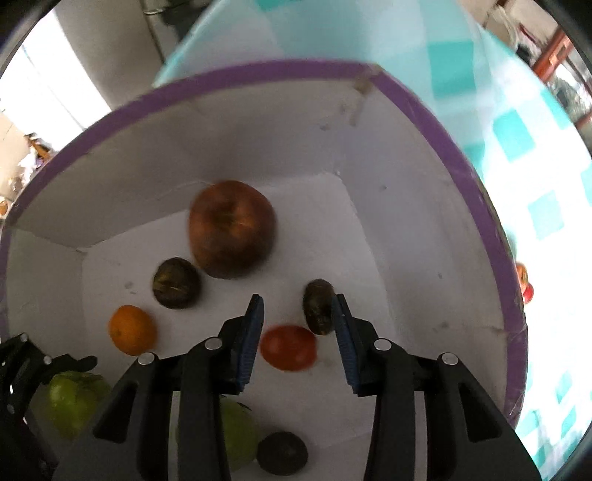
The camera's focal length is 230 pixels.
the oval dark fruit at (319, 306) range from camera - 13 cm
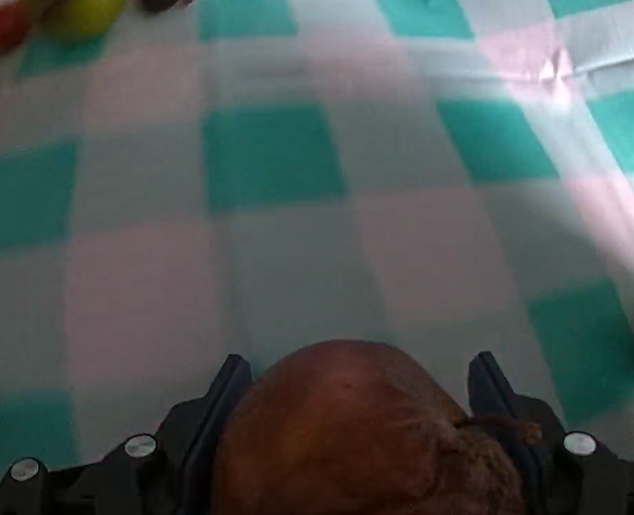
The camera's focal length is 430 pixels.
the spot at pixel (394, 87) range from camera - 18 cm
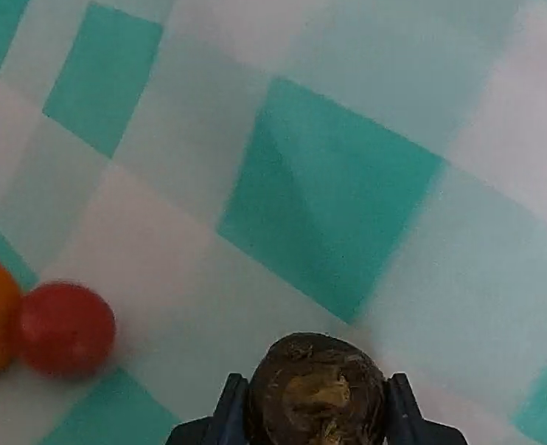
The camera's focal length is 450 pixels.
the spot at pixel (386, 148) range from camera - 12 cm
